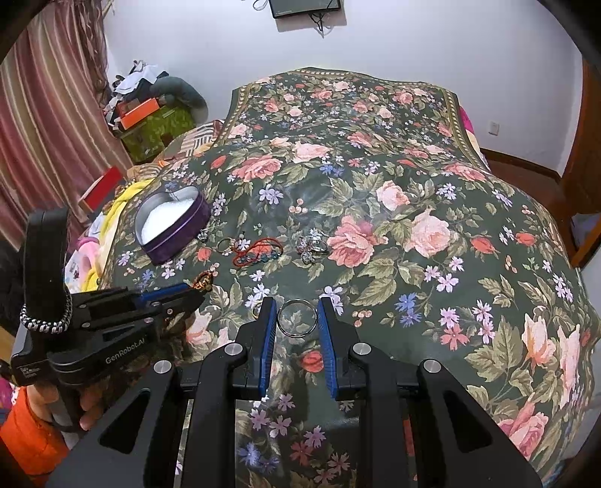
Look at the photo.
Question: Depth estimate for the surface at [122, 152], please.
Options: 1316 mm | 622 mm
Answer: 1316 mm

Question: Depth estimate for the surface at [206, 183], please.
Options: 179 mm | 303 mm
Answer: 303 mm

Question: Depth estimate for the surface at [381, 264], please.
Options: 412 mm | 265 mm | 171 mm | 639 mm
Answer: 171 mm

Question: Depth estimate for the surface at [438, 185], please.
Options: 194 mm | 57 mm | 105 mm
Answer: 194 mm

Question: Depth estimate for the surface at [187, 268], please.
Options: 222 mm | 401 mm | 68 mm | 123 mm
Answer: 222 mm

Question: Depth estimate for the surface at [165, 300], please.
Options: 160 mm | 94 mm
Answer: 160 mm

